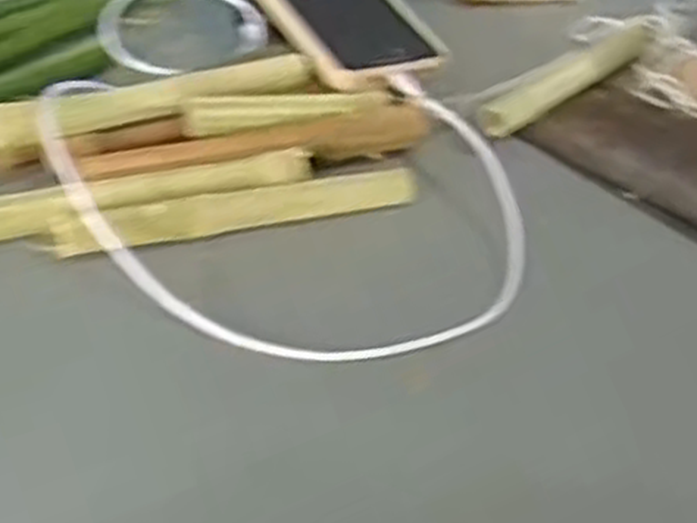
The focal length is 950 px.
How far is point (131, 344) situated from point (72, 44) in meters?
0.236

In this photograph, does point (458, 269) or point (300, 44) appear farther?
point (300, 44)

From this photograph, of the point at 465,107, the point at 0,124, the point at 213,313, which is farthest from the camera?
the point at 465,107

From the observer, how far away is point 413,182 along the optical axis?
1.711ft

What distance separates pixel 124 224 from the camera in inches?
18.71

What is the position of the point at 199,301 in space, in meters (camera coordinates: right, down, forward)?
(-0.070, 0.019, 0.454)

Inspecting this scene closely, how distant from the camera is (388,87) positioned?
56.5 centimetres

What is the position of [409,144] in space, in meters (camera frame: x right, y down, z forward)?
(0.035, -0.067, 0.546)

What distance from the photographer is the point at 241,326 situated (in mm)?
449

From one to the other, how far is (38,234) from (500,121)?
0.852 feet

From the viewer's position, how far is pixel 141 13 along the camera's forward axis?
64.3 centimetres

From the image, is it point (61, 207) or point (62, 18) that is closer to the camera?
point (61, 207)

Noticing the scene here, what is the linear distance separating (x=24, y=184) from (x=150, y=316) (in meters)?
0.127

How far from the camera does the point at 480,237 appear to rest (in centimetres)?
49.7

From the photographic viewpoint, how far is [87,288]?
467mm

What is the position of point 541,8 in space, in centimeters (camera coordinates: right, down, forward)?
(14.7, -19.2, 71.7)

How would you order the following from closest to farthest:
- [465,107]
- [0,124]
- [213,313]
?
[213,313] → [0,124] → [465,107]

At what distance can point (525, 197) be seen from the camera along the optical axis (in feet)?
1.714

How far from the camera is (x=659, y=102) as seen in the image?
24.11 inches

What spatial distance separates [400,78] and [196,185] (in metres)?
0.149

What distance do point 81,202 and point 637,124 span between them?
333mm

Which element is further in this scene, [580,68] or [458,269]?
[580,68]

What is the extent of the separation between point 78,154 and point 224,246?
9.5 centimetres
